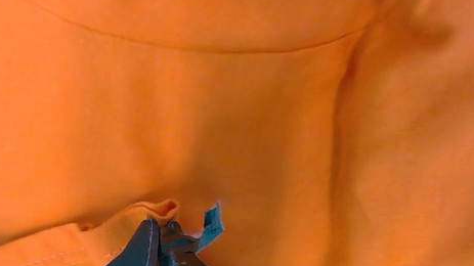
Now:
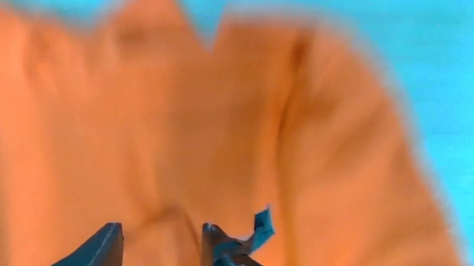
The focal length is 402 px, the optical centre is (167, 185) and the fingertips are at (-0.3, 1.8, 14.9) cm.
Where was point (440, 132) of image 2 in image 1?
out of view
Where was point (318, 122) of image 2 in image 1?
[414, 60]
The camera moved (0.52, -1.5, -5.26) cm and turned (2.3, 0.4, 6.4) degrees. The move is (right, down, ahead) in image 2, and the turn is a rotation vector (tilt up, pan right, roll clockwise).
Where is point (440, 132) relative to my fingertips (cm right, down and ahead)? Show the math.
Match in image 1: out of view, so can't triangulate
Depth: about 17.2 cm
Right of the camera = (x - centre x) * depth / focal length = (440 - 167) * 17.2 / 402 = 11.7 cm
Down from the camera = (y - centre y) * depth / focal length = (132 - 185) * 17.2 / 402 = -2.3 cm
Offset = (right, down, depth) - fingertips = (11.7, -2.3, 17.2) - (-0.3, 1.8, 14.9) = (12.0, -4.1, 2.3) cm
Between the fingers? no
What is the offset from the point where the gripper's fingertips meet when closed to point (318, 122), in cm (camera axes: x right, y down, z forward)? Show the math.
Match in image 1: (414, 60)
Lens distortion: small
With the camera's turn undone = (414, 60) rotated by (-2.3, -0.4, -6.4) degrees = (393, 52)
Disparity in x = 393 - 318 = 75 px
Pixels from centre = 393 - 167 = 226 px
Depth = (focal length * move right - pixels from centre * move ahead) / disparity = (402 * 0.52 - 226 * (-5.26)) / 75 = (209.04 - (-1188.76)) / 75 = 1397.8 / 75 = 18.6 cm
Right of the camera = (x - centre x) * depth / focal length = (318 - 167) * 18.6 / 402 = 7.0 cm
Down from the camera = (y - centre y) * depth / focal length = (122 - 185) * 18.6 / 402 = -2.9 cm
Offset = (right, down, depth) - fingertips = (7.0, -2.9, 18.6) - (-0.3, 1.8, 14.9) = (7.3, -4.7, 3.7) cm
Between the fingers? no
